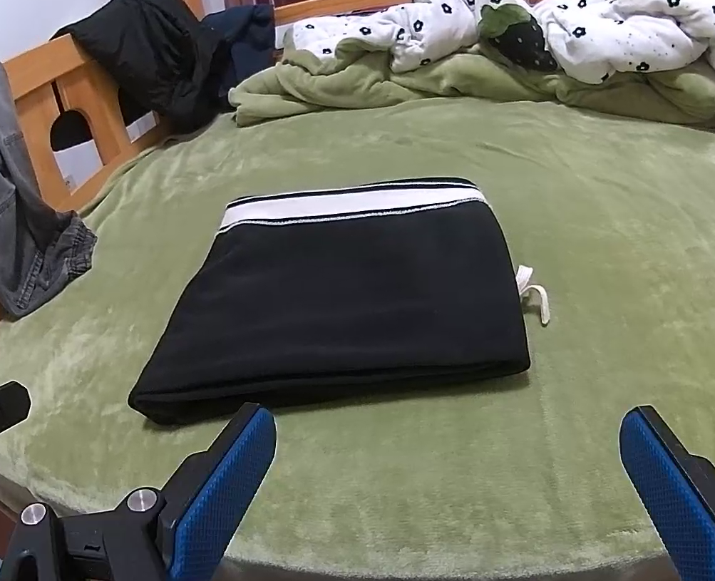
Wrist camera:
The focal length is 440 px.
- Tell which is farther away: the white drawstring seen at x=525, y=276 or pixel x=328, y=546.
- The white drawstring seen at x=525, y=276.
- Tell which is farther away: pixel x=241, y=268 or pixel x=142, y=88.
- Pixel x=142, y=88.
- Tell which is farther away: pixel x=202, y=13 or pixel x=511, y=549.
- Pixel x=202, y=13.
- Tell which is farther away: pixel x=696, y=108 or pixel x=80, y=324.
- Pixel x=696, y=108.
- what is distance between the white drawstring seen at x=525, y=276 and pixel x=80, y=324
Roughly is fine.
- About 544 millimetres.
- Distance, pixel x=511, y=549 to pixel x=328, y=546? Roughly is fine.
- About 117 millimetres.
